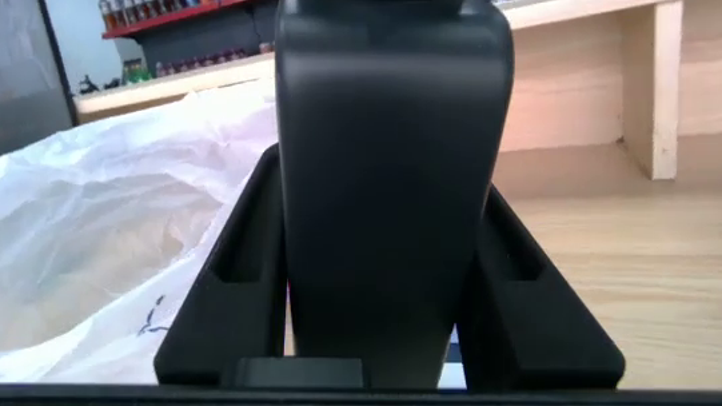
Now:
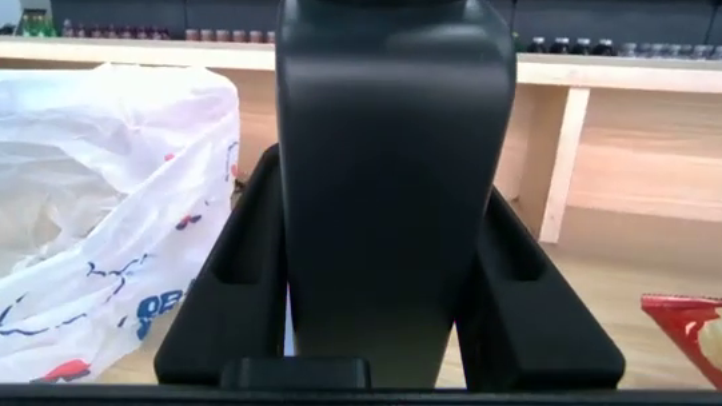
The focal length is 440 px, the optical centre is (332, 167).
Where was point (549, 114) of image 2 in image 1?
[639, 39]
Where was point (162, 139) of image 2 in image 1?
[248, 149]
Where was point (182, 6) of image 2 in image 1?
[251, 23]
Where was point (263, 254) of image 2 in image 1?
on the gripper
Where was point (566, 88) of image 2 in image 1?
[652, 7]
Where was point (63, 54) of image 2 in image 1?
[157, 92]
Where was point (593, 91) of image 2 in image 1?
[688, 1]
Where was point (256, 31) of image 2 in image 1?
hidden
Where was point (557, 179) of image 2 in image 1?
[661, 108]
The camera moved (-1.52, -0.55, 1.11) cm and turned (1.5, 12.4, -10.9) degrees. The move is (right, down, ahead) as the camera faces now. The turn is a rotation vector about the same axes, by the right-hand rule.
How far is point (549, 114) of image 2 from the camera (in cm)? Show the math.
In image 1: (639, 39)
Lens distortion: small
With the camera's turn undone = (639, 39) rotated by (-1.5, -12.4, 10.9) degrees = (528, 110)
Disparity in x = 528 - 549 = -21 px
Pixels from centre = 528 - 332 = 196 px
Depth = (focal length * move right - pixels from centre * move ahead) / disparity = (440 * (-1.52) - 196 * 1.11) / (-21) = (-668.8 - 217.56) / (-21) = -886.36 / (-21) = 42.2 cm
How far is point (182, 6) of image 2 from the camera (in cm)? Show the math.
In image 1: (251, 23)
Lens distortion: small
With the camera's turn undone = (251, 23) rotated by (-1.5, -12.4, 10.9) degrees = (179, 5)
Disparity in x = 179 - 182 = -3 px, too small to triangulate
Estimated depth ≈ 189.9 cm
